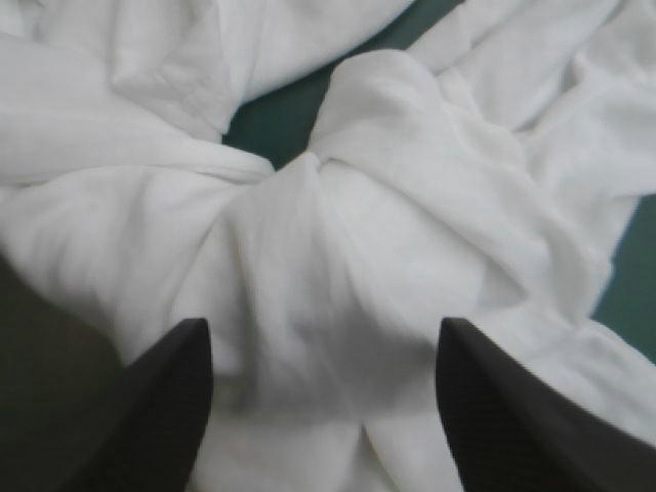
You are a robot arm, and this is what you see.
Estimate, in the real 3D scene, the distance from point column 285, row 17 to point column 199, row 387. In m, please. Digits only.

0.125

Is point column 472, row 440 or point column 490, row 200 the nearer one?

point column 472, row 440

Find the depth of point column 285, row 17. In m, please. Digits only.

0.174

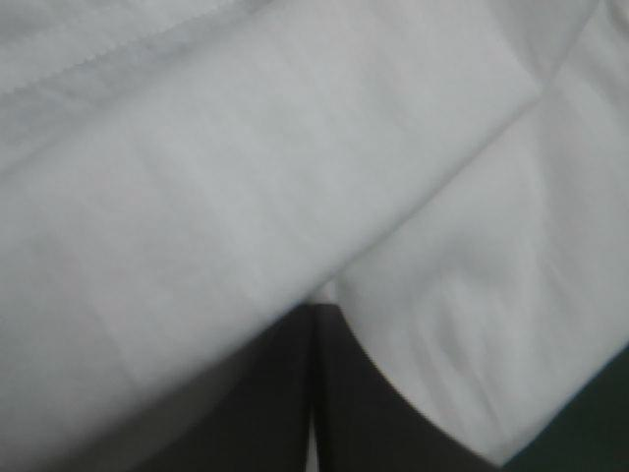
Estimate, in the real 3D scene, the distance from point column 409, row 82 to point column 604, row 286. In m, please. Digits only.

0.093

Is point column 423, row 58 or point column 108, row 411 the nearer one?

point column 108, row 411

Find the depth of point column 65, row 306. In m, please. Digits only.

0.092

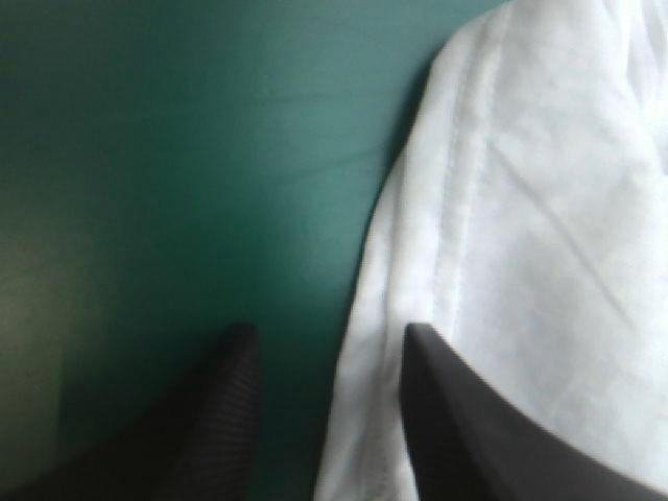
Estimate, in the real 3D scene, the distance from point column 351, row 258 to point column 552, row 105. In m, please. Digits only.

0.067

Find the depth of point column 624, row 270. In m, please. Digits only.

0.136

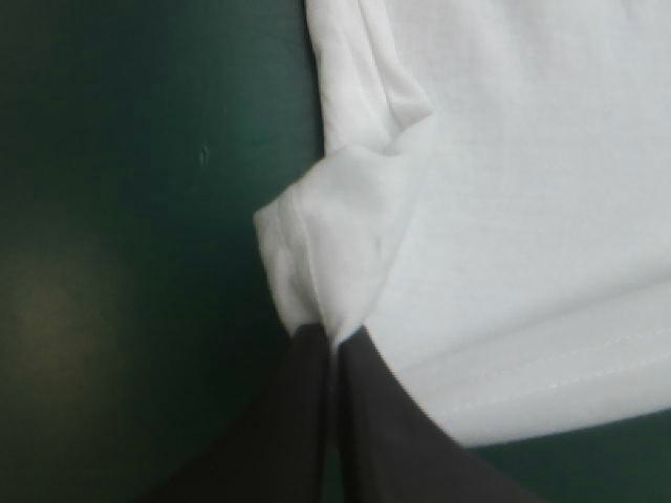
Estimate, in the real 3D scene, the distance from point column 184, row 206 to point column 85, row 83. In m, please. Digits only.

0.050

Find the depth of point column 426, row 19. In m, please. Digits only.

0.172

